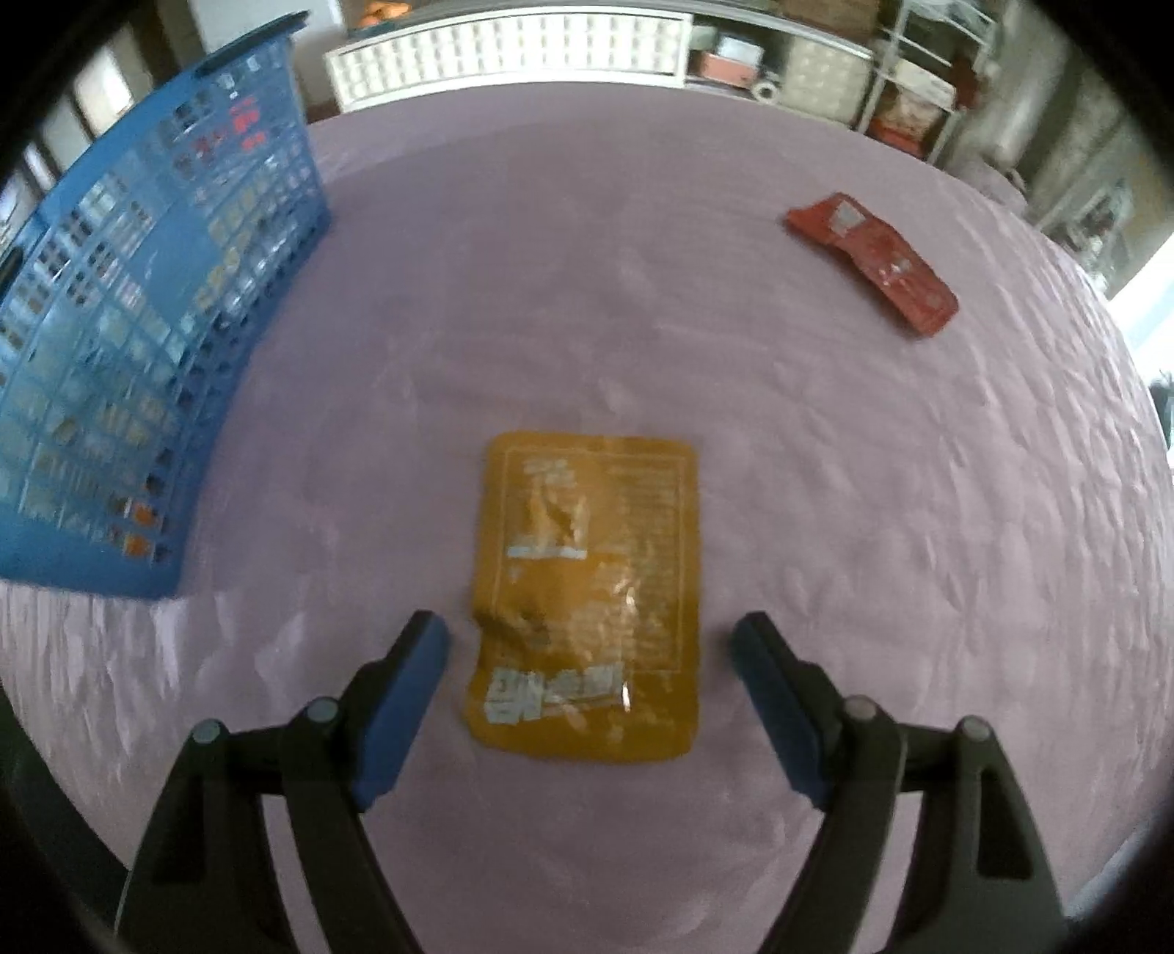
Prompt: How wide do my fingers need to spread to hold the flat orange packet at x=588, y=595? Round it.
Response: Approximately 2 in

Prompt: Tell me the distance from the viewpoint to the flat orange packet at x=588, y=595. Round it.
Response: Approximately 4 in

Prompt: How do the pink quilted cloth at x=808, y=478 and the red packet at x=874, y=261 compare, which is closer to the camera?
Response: The pink quilted cloth

